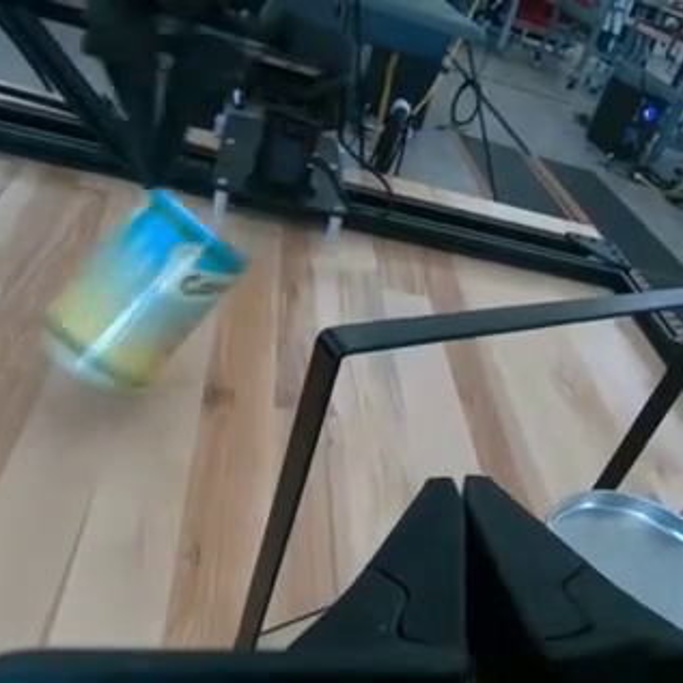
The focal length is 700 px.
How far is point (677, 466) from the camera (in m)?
0.504
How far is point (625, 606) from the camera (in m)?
0.065
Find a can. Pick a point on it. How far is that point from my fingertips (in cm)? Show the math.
Where the fingertips would meet: at (447, 514), depth ~ 10.9 cm
Can: at (160, 272), depth ~ 35.4 cm
Forward = object depth - fingertip depth = 35.4 - 10.9 = 24.5 cm
Right of the fingertips ~ -12.2 cm
Down from the fingertips ~ -8.1 cm
Total distance = sqrt(forward**2 + right**2 + down**2) = sqrt(24.5**2 + (-12.2)**2 + (-8.1)**2) = 28.5 cm
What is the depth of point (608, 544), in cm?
19.4
